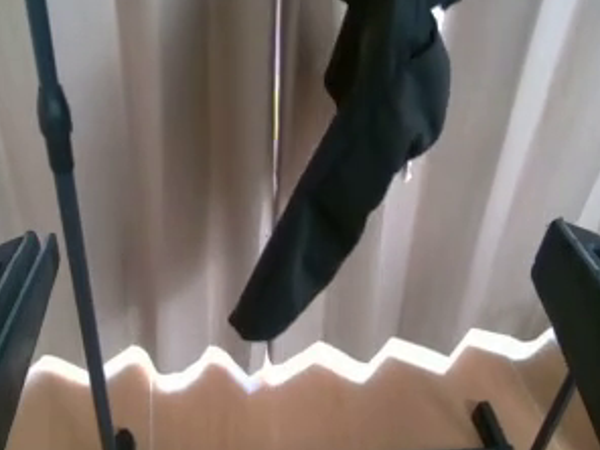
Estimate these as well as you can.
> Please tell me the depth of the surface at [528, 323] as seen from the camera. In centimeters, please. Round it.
162 cm
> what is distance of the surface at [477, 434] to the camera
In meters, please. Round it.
1.43 m
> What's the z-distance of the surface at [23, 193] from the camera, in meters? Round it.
1.18 m
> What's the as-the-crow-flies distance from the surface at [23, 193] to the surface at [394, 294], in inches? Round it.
33 in
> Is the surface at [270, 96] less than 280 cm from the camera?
yes
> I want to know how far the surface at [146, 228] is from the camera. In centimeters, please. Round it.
125 cm
